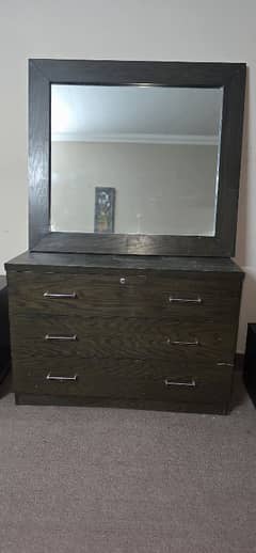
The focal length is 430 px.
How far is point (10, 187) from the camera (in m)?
2.278
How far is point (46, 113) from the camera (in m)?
2.134
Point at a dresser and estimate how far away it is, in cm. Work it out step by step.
Pixel: (130, 235)
Edge pixels: (117, 405), (143, 62)
Span in the image = √((143 − 117)² + (405 − 62)²) = 344 px
True span ≈ 167.8 cm
Distance = focal length × true span / span in the image = 430 × 167.8 / 344 = 209.8 cm
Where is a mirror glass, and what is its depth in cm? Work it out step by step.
Pixel: (134, 159)
Edge pixels: (51, 157), (218, 159)
Span in the image = √((218 − 51)² + (159 − 157)²) = 167 px
True span ≈ 83.9 cm
Distance = focal length × true span / span in the image = 430 × 83.9 / 167 = 216.0 cm
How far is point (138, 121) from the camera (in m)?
2.143
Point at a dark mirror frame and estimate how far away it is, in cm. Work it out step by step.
Pixel: (133, 78)
Edge pixels: (29, 157), (240, 148)
Span in the image = √((240 − 29)² + (157 − 148)²) = 211 px
True span ≈ 104.7 cm
Distance = focal length × true span / span in the image = 430 × 104.7 / 211 = 213.4 cm
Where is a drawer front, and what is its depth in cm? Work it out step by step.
Pixel: (126, 295)
Edge pixels: (11, 293), (239, 297)
Span in the image = √((239 − 11)² + (297 − 293)²) = 228 px
True span ≈ 99.1 cm
Distance = focal length × true span / span in the image = 430 × 99.1 / 228 = 186.9 cm
